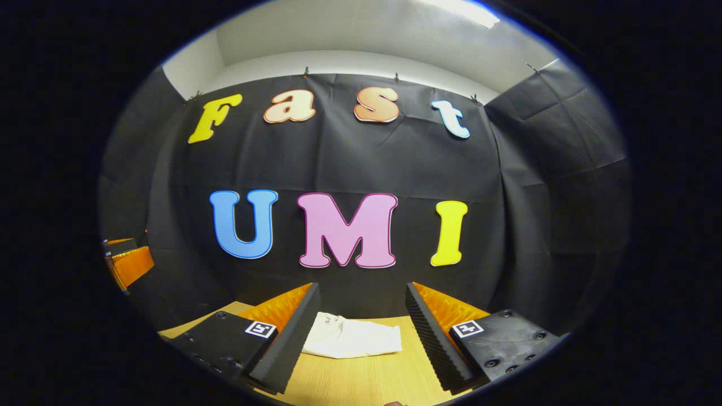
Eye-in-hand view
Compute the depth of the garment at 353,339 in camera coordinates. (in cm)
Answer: 45.8
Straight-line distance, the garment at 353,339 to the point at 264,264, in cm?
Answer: 45.2
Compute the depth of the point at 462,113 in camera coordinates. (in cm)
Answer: 78.5
